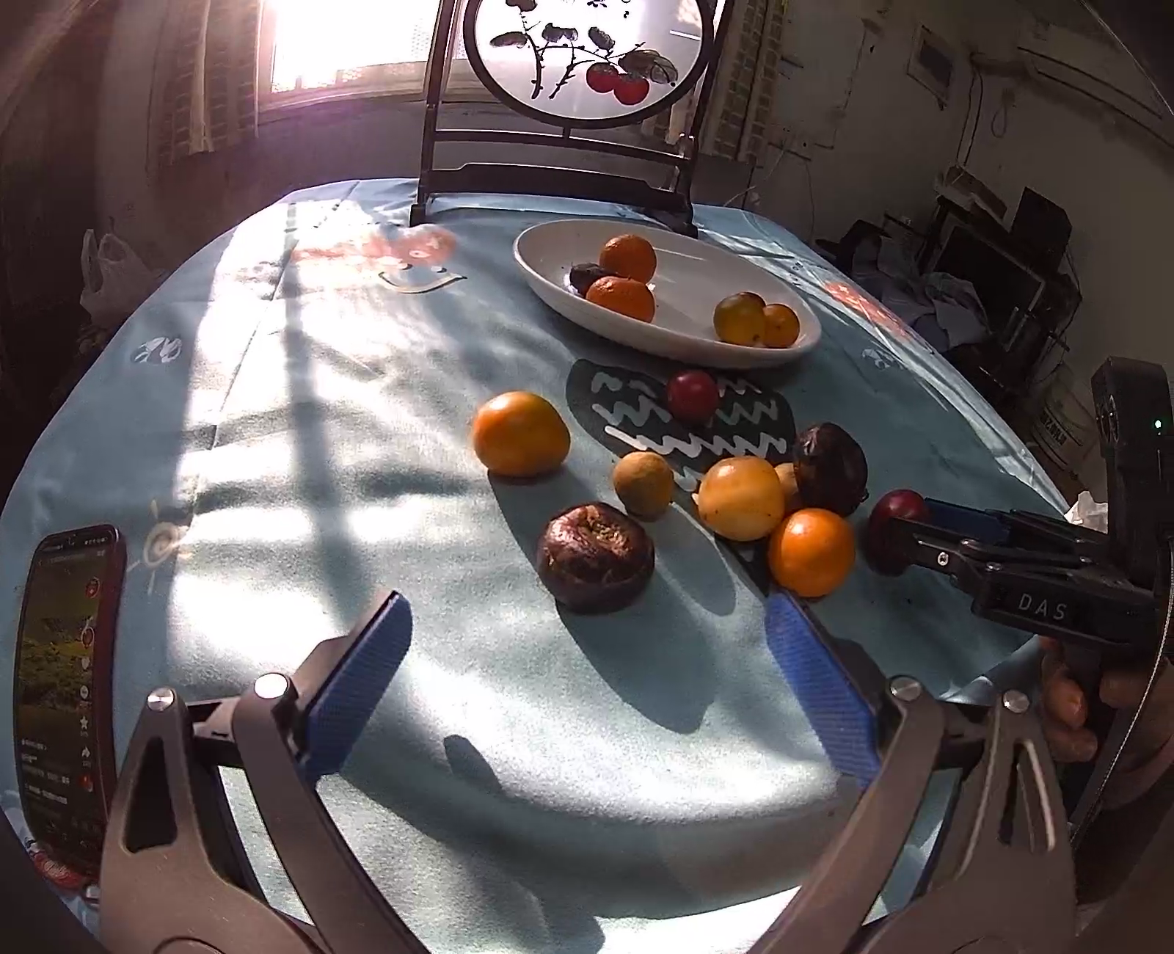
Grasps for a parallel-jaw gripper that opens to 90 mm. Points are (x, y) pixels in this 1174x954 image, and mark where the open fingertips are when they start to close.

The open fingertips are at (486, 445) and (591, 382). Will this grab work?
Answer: No

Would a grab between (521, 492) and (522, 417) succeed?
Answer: Yes

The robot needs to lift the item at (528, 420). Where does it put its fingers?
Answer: [[423, 450], [615, 448]]

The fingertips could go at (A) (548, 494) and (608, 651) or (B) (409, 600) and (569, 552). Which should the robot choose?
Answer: A

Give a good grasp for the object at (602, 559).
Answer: [[514, 534], [674, 589]]

